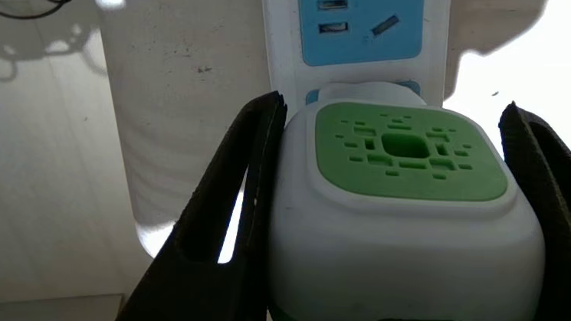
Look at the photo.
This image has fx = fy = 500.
Of the point at (x=165, y=71) and the point at (x=441, y=146), which is a longer way from the camera?
The point at (x=165, y=71)
Find the difference in distance from the camera, the point at (x=4, y=312) versus the point at (x=191, y=86). Roughly is fine. Spell it out.
One thousand three hundred eighty-two millimetres
Quick one: depth of the point at (x=5, y=306)? Roughly is fine. Spell it out.
One thousand five hundred seventy-nine millimetres
Check if the point at (x=314, y=26) is closer to camera than the point at (x=59, y=306). True or false?
True
